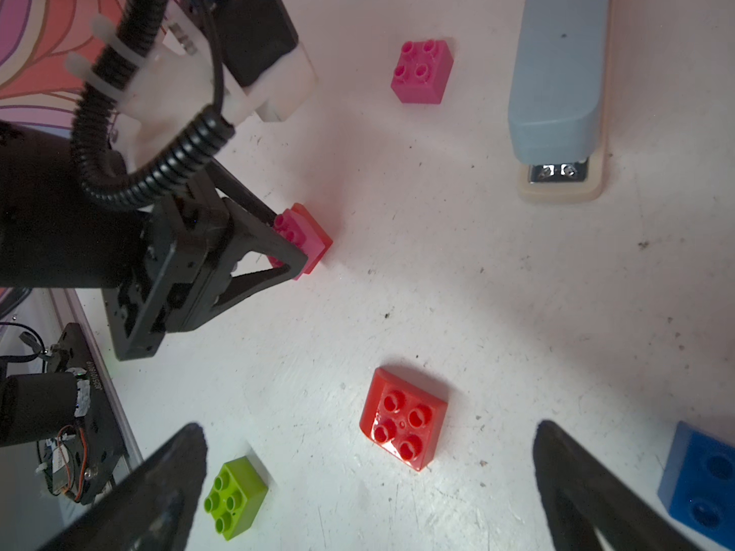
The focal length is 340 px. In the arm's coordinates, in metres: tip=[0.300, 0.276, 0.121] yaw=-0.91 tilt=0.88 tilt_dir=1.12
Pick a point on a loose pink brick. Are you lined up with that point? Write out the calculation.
Loose pink brick: at (422, 70)
Spot straight below the gripper: (470, 402)
Error right in the image ≈ -0.010 m
Error up in the image ≈ 0.195 m
Image right, in the arm's axes = (cos(yaw), sin(yaw)) = (cos(-0.91), sin(-0.91)) = (0.614, -0.790)
Image up, in the arm's axes = (-sin(yaw), cos(yaw)) = (0.790, 0.614)
Move = error right × image right + error up × image up = -0.010 × (0.614, -0.790) + 0.195 × (0.790, 0.614) = (0.148, 0.128) m
New position = tip + move = (0.300, 0.276) + (0.148, 0.128) = (0.448, 0.404) m
Length of the move = √(0.148² + 0.128²) = 0.196 m
Lined up (within 0.02 m)? 0.196 ≥ 0.02, so no
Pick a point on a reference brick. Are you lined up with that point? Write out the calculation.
Reference brick: at (321, 238)
Spot straight below the gripper: (470, 402)
Error right in the image ≈ -0.094 m
Error up in the image ≈ 0.099 m
Image right, in the arm's axes = (cos(yaw), sin(yaw)) = (cos(-0.91), sin(-0.91)) = (0.614, -0.790)
Image up, in the arm's axes = (-sin(yaw), cos(yaw)) = (0.790, 0.614)
Move = error right × image right + error up × image up = -0.094 × (0.614, -0.790) + 0.099 × (0.790, 0.614) = (0.020, 0.135) m
New position = tip + move = (0.300, 0.276) + (0.020, 0.135) = (0.320, 0.411) m
Length of the move = √(0.020² + 0.135²) = 0.136 m
Lined up (within 0.02 m)? 0.136 ≥ 0.02, so no
